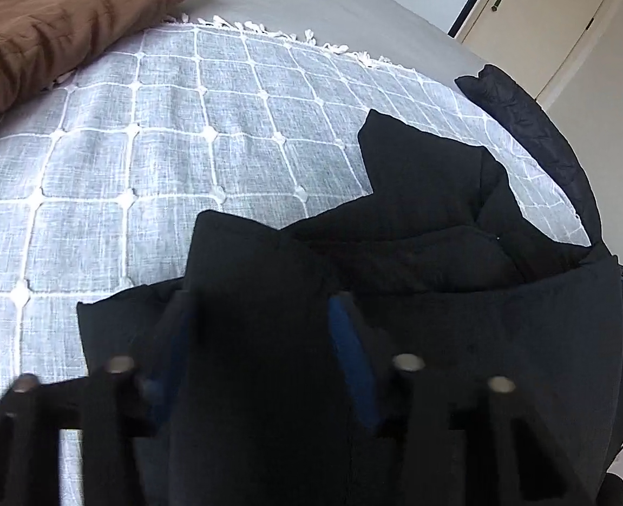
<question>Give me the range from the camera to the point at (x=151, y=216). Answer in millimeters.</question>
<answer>206 mm</answer>
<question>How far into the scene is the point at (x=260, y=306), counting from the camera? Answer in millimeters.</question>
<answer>146 mm</answer>
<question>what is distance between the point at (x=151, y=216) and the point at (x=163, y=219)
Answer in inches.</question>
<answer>0.4 in</answer>
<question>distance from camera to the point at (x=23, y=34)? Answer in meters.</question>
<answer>0.168 m</answer>
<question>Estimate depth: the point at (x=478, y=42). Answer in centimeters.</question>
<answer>198.4 cm</answer>
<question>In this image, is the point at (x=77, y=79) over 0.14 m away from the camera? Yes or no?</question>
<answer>yes</answer>
